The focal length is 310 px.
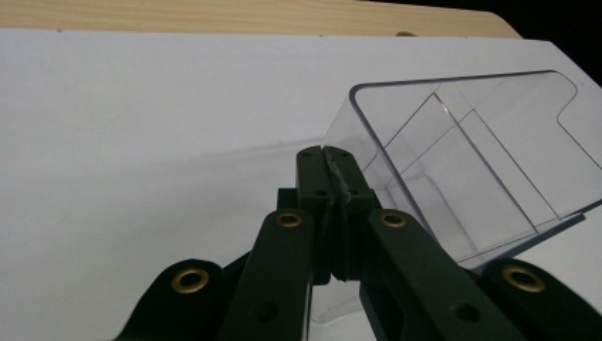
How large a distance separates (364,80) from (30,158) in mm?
234

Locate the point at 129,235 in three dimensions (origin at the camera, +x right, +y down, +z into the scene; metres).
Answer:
(-0.083, 0.031, 0.149)

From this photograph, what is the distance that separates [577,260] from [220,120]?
27.9cm

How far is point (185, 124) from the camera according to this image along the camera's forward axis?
0.191 meters

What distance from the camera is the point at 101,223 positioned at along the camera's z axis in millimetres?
148

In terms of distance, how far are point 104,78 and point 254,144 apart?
0.102 m

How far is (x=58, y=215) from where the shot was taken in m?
0.144

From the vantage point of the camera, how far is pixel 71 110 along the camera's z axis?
17.4 centimetres

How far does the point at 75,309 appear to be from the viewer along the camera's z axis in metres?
0.127

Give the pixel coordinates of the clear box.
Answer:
(482, 164)

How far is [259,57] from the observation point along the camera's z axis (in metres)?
0.244

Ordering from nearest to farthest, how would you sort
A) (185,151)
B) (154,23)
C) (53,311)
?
(53,311), (185,151), (154,23)

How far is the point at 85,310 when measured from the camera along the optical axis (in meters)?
0.128

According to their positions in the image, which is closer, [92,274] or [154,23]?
[92,274]

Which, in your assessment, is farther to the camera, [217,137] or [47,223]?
[217,137]

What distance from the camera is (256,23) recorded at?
300 millimetres

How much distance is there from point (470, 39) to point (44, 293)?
1.473ft

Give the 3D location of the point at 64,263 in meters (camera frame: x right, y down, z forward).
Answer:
(-0.104, 0.041, 0.135)
